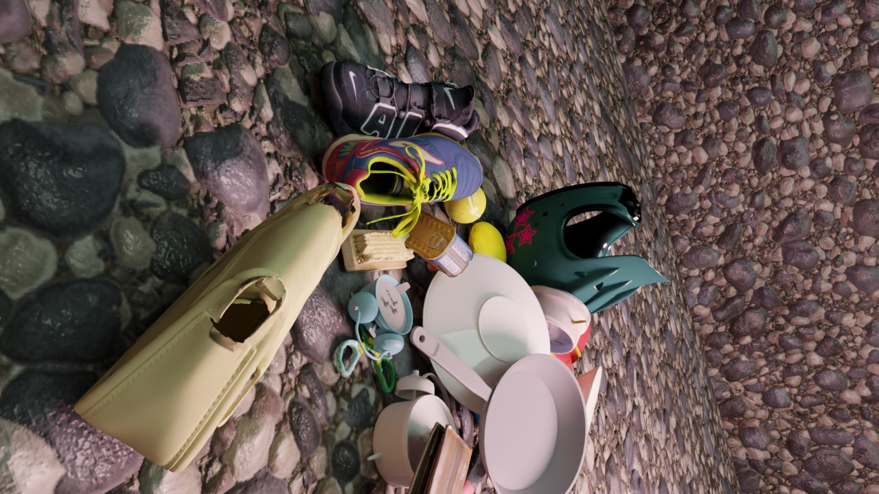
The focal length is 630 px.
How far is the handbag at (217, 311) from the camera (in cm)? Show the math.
Edge pixels: (358, 196), (122, 443)
Real span: about 26.6 cm
Span in the image = sqrt((358 - 122)^2 + (443 - 196)^2) = 342 px
Depth = focal length * real span / span in the image = 630 * 26.6 / 342 = 49.0 cm
